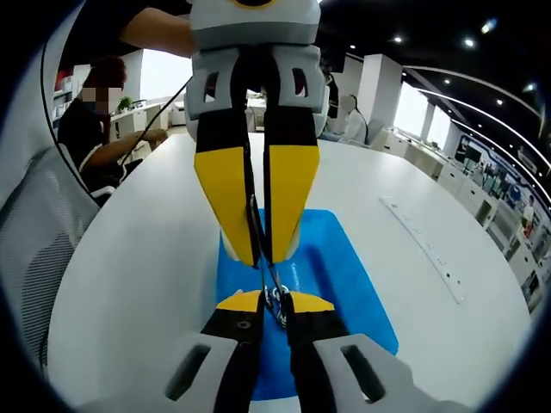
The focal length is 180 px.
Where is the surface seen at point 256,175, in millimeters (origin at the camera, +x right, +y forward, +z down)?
(-43, 366, -71)

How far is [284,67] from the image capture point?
0.079 metres

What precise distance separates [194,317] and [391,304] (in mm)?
214

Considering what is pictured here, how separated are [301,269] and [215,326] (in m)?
0.144

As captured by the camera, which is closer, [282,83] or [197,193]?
[282,83]

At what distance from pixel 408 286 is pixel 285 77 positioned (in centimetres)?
26.8

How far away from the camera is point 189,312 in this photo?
13.6 centimetres

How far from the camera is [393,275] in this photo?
7.85 inches

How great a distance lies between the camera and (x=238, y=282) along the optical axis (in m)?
0.172

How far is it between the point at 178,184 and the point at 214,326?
0.306 meters

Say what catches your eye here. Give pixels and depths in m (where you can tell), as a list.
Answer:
- washers [278,296]
- white power strip [421,244]: 0.256 m

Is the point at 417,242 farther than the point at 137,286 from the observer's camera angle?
Yes

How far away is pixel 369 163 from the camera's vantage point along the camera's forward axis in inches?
23.23

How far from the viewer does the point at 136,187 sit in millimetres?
281

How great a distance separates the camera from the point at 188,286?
0.158m

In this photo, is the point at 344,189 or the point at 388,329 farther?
the point at 344,189

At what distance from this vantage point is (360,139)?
71.92 inches

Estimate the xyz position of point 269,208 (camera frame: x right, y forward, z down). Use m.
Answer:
(-0.003, 0.069, -0.001)
